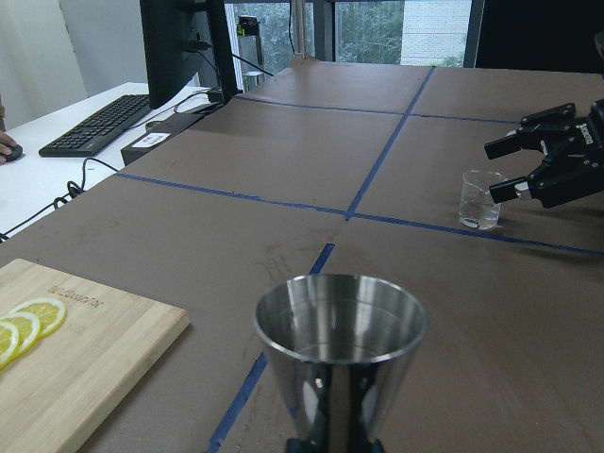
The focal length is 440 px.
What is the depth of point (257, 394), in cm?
35.2
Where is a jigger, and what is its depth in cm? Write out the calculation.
Location: (324, 373)
Edge pixels: (269, 363), (409, 363)
Size in the image = 409 − 269 = 140 px
Physical size ≈ 6.1 cm
Distance = focal length × physical size / size in the image = 440 × 6.1 / 140 = 19.2 cm
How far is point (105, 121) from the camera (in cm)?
118.7
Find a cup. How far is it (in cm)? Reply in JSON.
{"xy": [478, 211], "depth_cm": 52.8}
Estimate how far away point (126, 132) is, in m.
1.15
